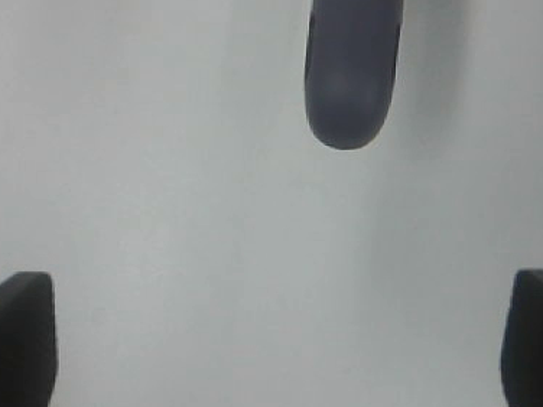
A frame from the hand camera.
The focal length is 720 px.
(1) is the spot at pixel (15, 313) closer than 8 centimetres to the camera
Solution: no
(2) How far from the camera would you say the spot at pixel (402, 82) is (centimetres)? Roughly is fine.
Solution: Close to 34 centimetres.
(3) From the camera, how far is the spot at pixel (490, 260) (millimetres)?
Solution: The spot at pixel (490, 260) sits about 341 millimetres away.
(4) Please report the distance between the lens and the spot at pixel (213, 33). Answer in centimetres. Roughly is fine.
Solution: About 35 centimetres.
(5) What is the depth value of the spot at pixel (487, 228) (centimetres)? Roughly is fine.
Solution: Around 34 centimetres.
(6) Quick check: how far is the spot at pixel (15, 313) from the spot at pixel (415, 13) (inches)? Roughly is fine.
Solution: Around 11 inches.
